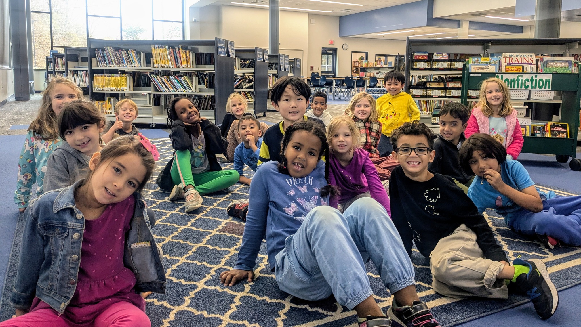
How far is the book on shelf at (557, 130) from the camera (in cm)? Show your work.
Opposite edges: (545, 129), (569, 130)
True size ≈ 24.0 cm
Size in the image = √((569 - 545)² + (130 - 129)²) = 24 px
Focal length ≈ 450 px
Distance = focal length × true size / size in the image = 450 × 24.0 / 24 = 450.0 cm
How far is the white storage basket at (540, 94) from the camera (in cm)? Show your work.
Opposite edges: (530, 95), (553, 95)
True size ≈ 24.3 cm
Size in the image = 553 - 530 = 23 px
Distance = focal length × true size / size in the image = 450 × 24.3 / 23 = 475.4 cm
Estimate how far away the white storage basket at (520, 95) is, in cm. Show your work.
Opposite edges: (510, 94), (528, 94)
True size ≈ 19.1 cm
Size in the image = 528 - 510 = 18 px
Distance = focal length × true size / size in the image = 450 × 19.1 / 18 = 477.5 cm
